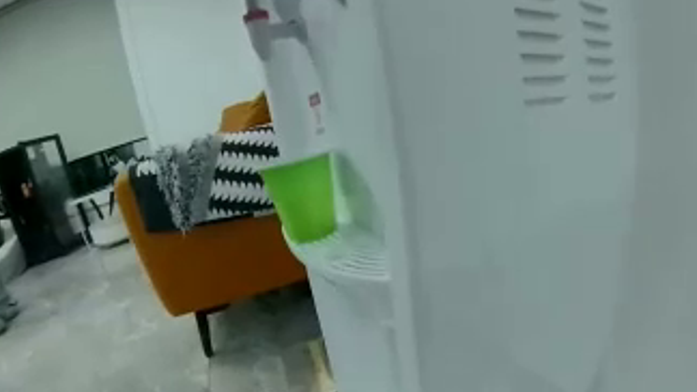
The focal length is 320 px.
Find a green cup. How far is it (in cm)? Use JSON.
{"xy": [302, 186], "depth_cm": 26.6}
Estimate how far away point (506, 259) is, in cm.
20.2
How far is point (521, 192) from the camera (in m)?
0.19
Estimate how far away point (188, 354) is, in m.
0.90
